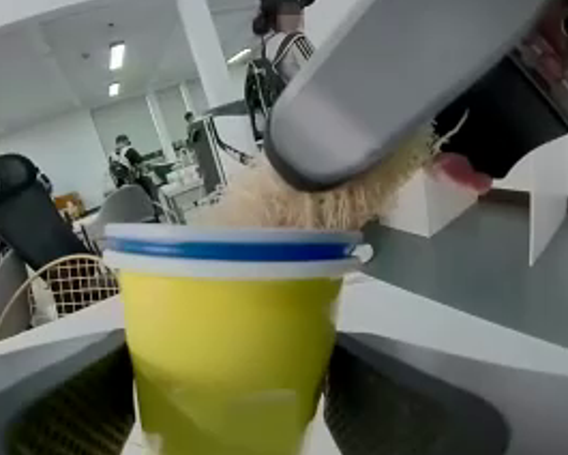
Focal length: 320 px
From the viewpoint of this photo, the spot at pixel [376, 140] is 6.8 centimeters away.
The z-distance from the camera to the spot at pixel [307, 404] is 8.2 centimeters.
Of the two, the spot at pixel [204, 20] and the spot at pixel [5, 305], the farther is the spot at pixel [204, 20].
